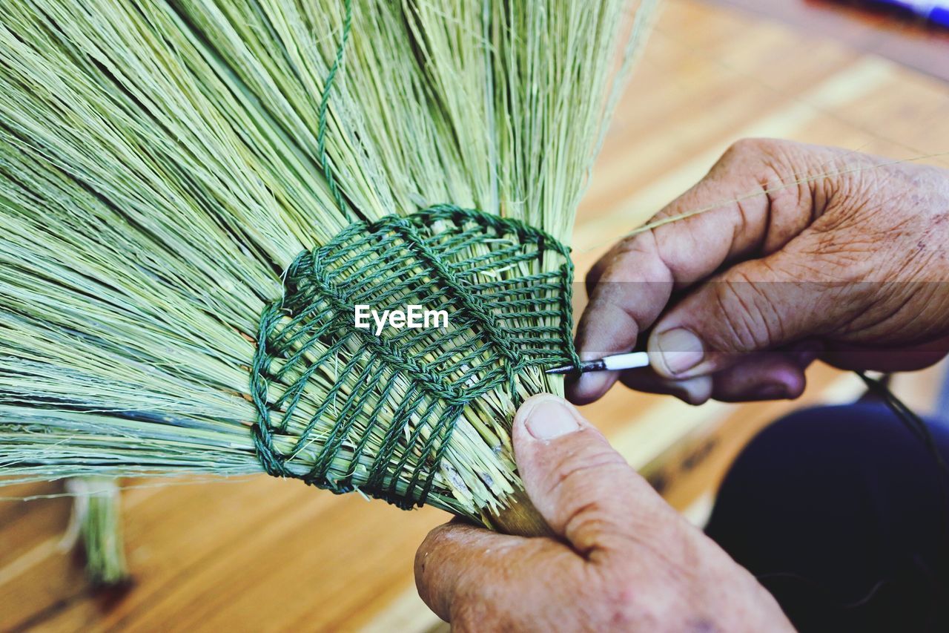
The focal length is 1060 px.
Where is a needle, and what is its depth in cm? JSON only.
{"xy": [606, 363], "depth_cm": 40.3}
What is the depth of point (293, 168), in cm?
38.1
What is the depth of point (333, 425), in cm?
35.5
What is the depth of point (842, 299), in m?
0.42
